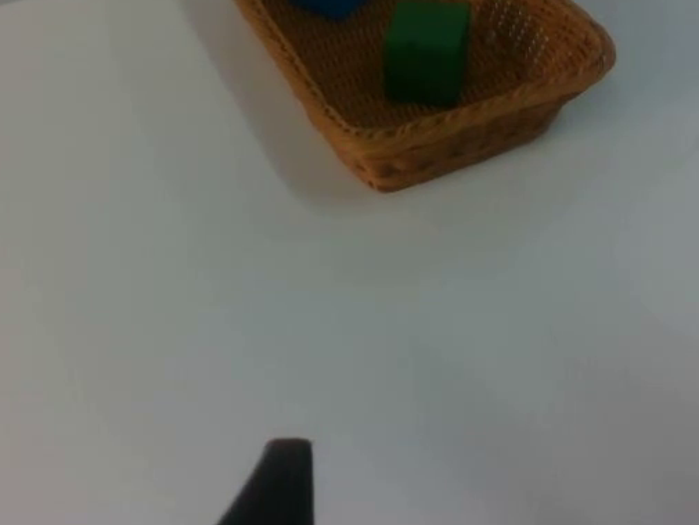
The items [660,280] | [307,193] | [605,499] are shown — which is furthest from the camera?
[307,193]

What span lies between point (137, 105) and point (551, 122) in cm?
29.2

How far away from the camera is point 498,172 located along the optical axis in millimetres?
558

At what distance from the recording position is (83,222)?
536 mm

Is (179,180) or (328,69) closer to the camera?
(179,180)

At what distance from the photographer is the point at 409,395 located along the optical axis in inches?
17.81

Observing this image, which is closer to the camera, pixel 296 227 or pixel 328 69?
pixel 296 227

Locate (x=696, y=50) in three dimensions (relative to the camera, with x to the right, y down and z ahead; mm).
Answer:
(256, -156, 635)

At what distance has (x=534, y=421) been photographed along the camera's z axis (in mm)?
441

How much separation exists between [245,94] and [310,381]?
248 mm

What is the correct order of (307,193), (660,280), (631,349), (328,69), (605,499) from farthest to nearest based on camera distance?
(328,69) → (307,193) → (660,280) → (631,349) → (605,499)

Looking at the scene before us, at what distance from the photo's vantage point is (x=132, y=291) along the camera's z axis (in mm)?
500

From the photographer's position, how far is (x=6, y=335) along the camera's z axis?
1.578 ft

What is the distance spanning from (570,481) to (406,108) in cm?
27.7

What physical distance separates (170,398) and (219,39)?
0.32 metres

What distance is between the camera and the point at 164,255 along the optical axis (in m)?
0.52

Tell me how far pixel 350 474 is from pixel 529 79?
0.31 m

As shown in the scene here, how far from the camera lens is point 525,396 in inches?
17.74

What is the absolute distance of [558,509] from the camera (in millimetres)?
411

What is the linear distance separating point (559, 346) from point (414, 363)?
0.08 meters

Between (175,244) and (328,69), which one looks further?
(328,69)

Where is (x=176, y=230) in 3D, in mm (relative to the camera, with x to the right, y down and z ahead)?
(-109, -20, 531)

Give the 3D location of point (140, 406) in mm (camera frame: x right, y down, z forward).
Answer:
(-111, 76, 450)
